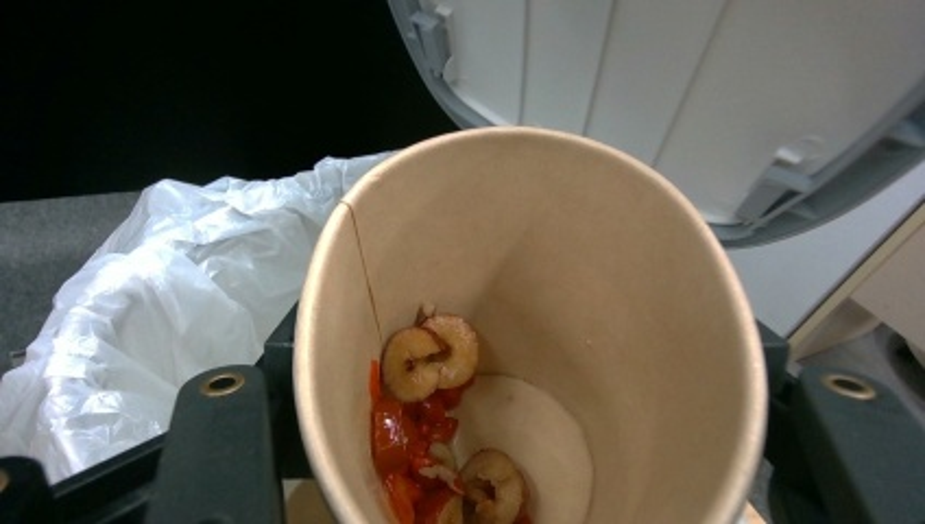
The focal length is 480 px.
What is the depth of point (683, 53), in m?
0.158
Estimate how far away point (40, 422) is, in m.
0.116
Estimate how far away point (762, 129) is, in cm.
15.4
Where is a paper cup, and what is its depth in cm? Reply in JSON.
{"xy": [524, 328], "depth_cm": 14.1}
